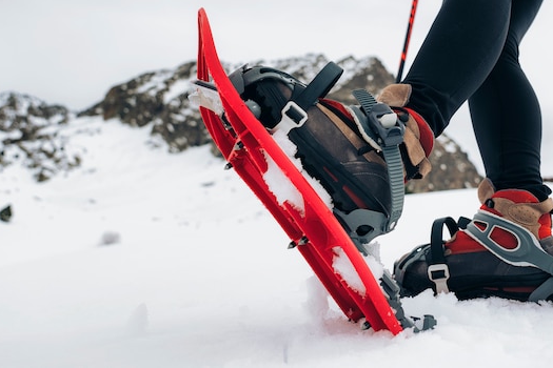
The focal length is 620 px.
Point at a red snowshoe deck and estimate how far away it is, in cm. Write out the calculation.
Location: (290, 215)
Edge pixels: (198, 13), (391, 331)
Size in the image = sqrt((391 - 198)^2 + (331 - 13)^2) = 372 px
True size: about 50.1 cm
Depth = focal length * true size / size in the image = 620 * 50.1 / 372 = 83.5 cm
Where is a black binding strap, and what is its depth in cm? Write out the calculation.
Location: (317, 86)
Edge pixels: (297, 104), (339, 66)
Size in the image = sqrt((339 - 297)^2 + (104 - 66)^2) = 57 px
True size: about 7.7 cm
Depth = focal length * true size / size in the image = 620 * 7.7 / 57 = 83.8 cm
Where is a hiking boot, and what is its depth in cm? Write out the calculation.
Location: (340, 143)
Edge pixels: (243, 67), (401, 196)
Size in the image = sqrt((401 - 243)^2 + (196 - 67)^2) = 204 px
True size: about 27.6 cm
Depth = focal length * true size / size in the image = 620 * 27.6 / 204 = 83.9 cm
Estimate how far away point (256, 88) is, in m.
0.85
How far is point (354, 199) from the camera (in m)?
0.84
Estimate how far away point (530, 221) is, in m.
1.04
